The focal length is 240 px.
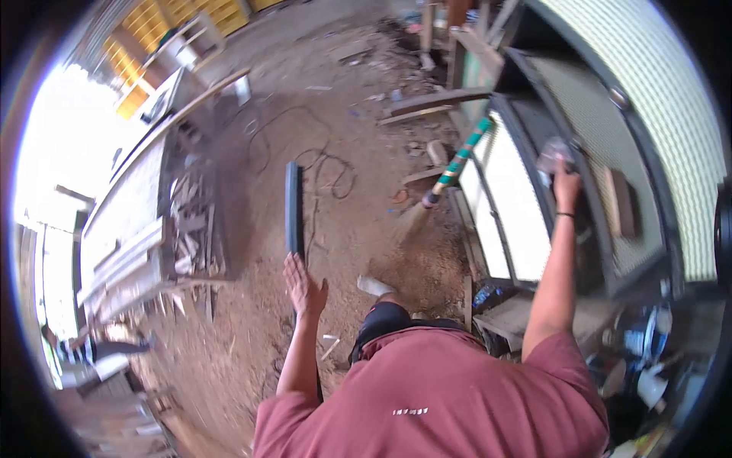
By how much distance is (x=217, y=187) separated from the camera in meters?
1.64

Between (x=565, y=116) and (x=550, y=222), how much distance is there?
10.21 inches

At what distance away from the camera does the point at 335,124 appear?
1698 millimetres

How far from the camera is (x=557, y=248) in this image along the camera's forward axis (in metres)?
0.37

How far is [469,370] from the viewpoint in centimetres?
26.1

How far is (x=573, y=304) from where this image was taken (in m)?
0.32

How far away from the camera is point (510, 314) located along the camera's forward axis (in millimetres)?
957

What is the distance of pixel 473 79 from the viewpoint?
105.8 centimetres

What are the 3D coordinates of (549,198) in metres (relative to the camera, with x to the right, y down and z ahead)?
(0.423, -0.091, 0.450)

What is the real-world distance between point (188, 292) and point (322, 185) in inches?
53.78

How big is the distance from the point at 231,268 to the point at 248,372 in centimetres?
81.0

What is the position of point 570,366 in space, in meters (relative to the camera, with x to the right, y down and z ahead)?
(0.272, 0.182, 0.202)

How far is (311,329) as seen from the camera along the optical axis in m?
0.56

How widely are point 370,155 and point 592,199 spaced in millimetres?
1508

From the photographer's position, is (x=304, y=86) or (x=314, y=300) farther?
(x=304, y=86)

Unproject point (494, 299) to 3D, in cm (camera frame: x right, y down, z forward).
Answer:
(75.2, 39.8, 130.4)

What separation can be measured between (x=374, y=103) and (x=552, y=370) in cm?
190.6

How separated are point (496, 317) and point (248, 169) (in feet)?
6.75

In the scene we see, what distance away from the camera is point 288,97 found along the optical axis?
182.1cm
